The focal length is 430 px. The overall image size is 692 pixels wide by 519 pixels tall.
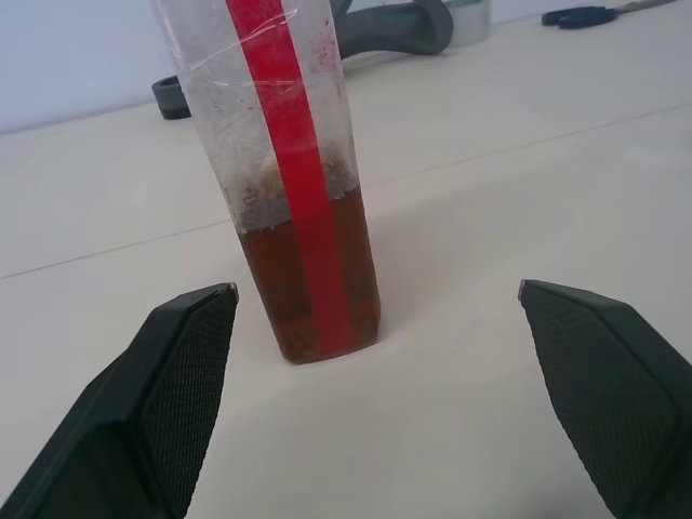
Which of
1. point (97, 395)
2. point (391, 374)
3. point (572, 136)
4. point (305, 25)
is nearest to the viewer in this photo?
point (97, 395)

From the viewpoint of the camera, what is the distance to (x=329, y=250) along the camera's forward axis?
0.473 feet

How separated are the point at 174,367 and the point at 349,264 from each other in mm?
89

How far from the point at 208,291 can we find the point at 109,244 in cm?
21.0

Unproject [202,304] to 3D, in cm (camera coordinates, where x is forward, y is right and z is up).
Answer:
(8.3, -2.8, -0.8)

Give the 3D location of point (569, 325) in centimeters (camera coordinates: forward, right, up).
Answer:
(8.1, 4.3, -1.2)

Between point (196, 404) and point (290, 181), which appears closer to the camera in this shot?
point (196, 404)

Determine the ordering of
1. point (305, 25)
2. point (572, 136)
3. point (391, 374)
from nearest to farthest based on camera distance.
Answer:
point (305, 25)
point (391, 374)
point (572, 136)

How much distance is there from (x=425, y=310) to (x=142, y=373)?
13.2 cm

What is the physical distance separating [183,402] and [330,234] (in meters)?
0.082

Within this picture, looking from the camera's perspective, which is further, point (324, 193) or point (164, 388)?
point (324, 193)

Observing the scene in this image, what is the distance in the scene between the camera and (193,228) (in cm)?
26.6

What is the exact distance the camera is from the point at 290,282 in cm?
14.7

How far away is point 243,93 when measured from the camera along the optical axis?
0.380 feet

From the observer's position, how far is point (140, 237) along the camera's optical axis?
0.269 m

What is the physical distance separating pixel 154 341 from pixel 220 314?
0.022 meters

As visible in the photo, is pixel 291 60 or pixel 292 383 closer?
pixel 291 60

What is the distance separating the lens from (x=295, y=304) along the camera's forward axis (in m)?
0.152

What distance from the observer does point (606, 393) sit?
2.75 inches

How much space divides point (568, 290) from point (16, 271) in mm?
302

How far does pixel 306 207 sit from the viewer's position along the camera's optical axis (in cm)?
13.5

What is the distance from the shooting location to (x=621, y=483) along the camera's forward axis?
0.067m

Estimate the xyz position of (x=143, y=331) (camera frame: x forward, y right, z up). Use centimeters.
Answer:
(7.2, -3.4, -1.1)
